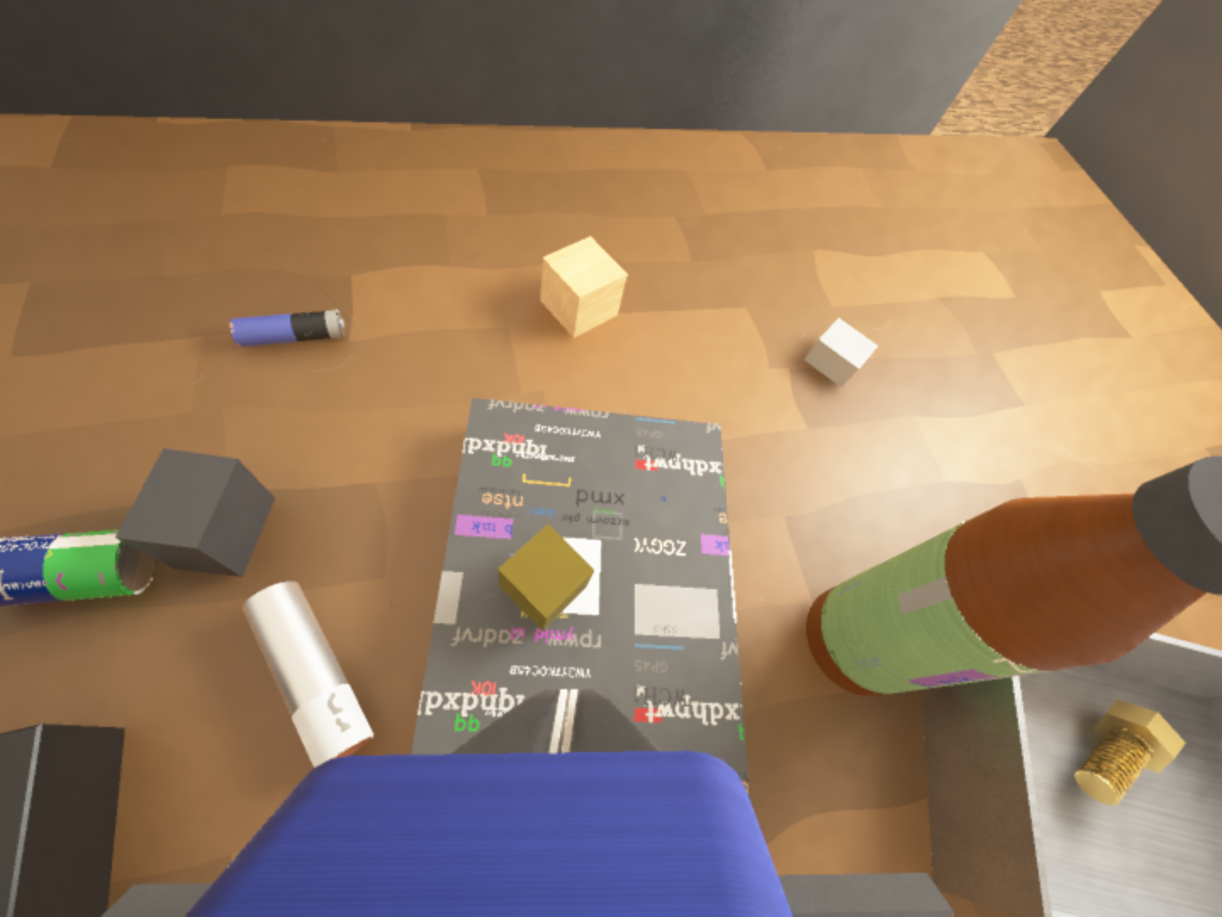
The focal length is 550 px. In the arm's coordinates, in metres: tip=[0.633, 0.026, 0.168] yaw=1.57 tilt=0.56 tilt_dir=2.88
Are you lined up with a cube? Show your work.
Cube: at (545, 576)
Where the gripper would land: (545, 717)
Offset right in the picture ≈ -0.003 m
Offset up in the picture ≈ 0.047 m
Picture right, in the arm's axes = (cos(yaw), sin(yaw)) = (cos(1.57), sin(1.57)) = (0.001, 1.000)
Picture up, in the arm's axes = (-sin(yaw), cos(yaw)) = (-1.000, 0.001)
Move = offset right × picture right + offset up × picture up = -0.003 × (0.001, 1.000) + 0.047 × (-1.000, 0.001) = (-0.047, -0.003) m
New position = tip + move = (0.633, 0.026) + (-0.047, -0.003) = (0.586, 0.023) m
Distance to move = √((-0.047)² + (-0.003)²) = 0.047 m
Lined up (within 0.02 m)? 0.047 ≥ 0.02, so no
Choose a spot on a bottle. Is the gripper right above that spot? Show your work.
Bottle: at (1025, 588)
Where the gripper would land: (545, 717)
Offset right in the picture ≈ 0.128 m
Offset up in the picture ≈ 0.028 m
Picture right, in the arm's axes = (cos(yaw), sin(yaw)) = (cos(1.57), sin(1.57)) = (0.001, 1.000)
Picture up, in the arm's axes = (-sin(yaw), cos(yaw)) = (-1.000, 0.001)
Move = offset right × picture right + offset up × picture up = 0.128 × (0.001, 1.000) + 0.028 × (-1.000, 0.001) = (-0.028, 0.128) m
New position = tip + move = (0.633, 0.026) + (-0.028, 0.128) = (0.605, 0.154) m
Distance to move = √((-0.028)² + 0.128²) = 0.131 m
Lined up (within 0.02 m)? 0.131 ≥ 0.02, so no
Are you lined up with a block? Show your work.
Block: at (197, 513)
Where the gripper would land: (545, 717)
Offset right in the picture ≈ -0.134 m
Offset up in the picture ≈ 0.070 m
Picture right, in the arm's axes = (cos(yaw), sin(yaw)) = (cos(1.57), sin(1.57)) = (0.001, 1.000)
Picture up, in the arm's axes = (-sin(yaw), cos(yaw)) = (-1.000, 0.001)
Move = offset right × picture right + offset up × picture up = -0.134 × (0.001, 1.000) + 0.070 × (-1.000, 0.001) = (-0.070, -0.134) m
New position = tip + move = (0.633, 0.026) + (-0.070, -0.134) = (0.563, -0.108) m
Distance to move = √((-0.070)² + (-0.134)²) = 0.151 m
Lined up (within 0.02 m)? 0.151 ≥ 0.02, so no
